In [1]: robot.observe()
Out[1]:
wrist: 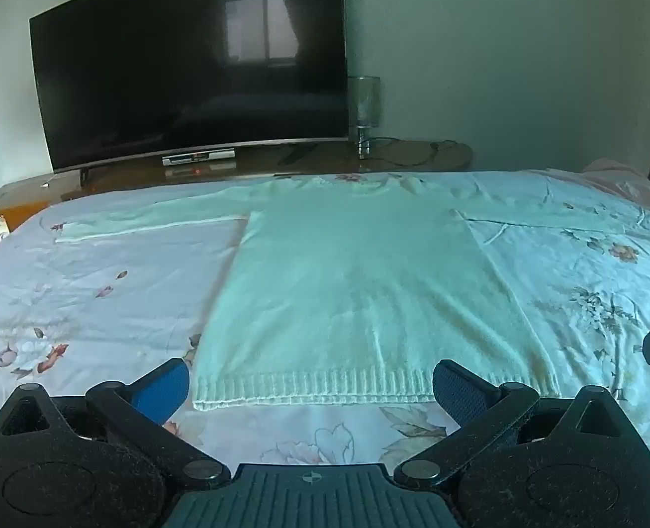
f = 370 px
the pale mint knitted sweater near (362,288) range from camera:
17.1 in
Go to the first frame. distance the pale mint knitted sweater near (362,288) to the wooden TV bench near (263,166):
33.1 in
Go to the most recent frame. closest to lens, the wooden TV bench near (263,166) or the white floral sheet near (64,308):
the white floral sheet
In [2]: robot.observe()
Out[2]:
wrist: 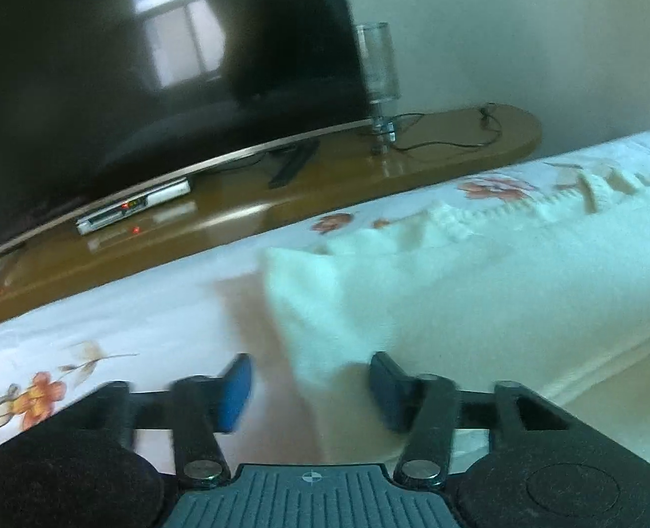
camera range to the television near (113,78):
21.7 in
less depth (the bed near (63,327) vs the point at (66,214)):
the bed near (63,327)
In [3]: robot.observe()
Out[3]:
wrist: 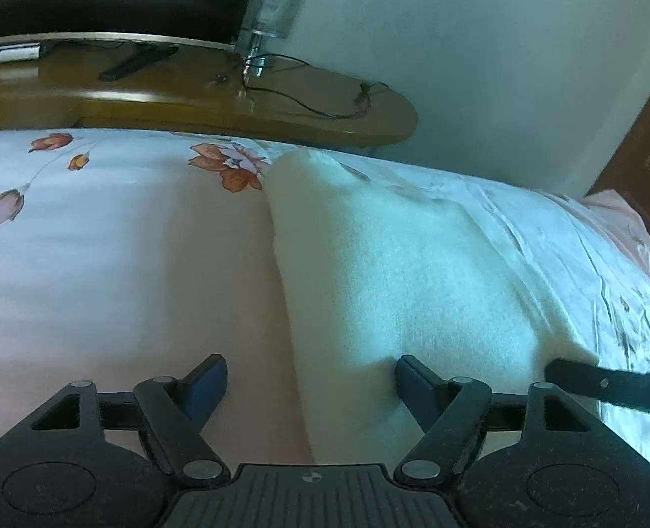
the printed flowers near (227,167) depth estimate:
9.9 in
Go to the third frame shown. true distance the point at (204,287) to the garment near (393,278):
3.5 in
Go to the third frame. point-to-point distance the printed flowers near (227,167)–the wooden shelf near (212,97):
14.5 in
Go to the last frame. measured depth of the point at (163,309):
6.1 in
